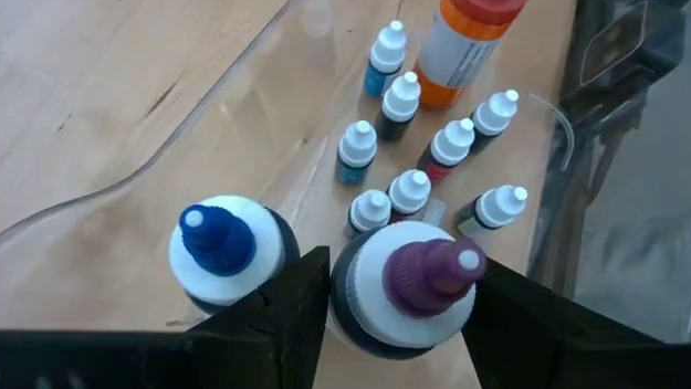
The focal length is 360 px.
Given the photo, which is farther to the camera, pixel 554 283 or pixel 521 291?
pixel 554 283

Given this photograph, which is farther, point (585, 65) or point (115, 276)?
point (585, 65)

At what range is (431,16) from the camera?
25.5 centimetres

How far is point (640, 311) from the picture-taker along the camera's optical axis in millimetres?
190

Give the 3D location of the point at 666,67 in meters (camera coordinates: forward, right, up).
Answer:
(0.194, 0.175, 0.069)

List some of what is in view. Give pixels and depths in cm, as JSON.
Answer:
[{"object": "blue-tipped bottle", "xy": [216, 245], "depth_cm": 7.6}, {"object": "purple-tipped bottle", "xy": [415, 285], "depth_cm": 6.7}, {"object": "red-capped bottle", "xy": [464, 42], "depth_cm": 17.2}]

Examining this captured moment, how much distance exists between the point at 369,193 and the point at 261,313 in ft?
0.33

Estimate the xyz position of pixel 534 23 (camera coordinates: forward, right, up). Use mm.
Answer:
(268, 142, 129)

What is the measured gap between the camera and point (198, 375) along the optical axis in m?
0.04

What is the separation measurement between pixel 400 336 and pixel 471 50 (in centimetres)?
15.2

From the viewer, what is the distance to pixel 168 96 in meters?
0.20

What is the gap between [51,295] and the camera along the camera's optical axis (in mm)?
162

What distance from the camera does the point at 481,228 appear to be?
186 mm

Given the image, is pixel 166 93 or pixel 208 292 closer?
pixel 208 292

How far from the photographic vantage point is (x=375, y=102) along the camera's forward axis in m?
0.22

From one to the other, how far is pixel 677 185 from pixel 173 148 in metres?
0.27

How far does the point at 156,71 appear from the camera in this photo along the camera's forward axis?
0.689ft

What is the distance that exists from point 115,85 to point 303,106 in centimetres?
10.7
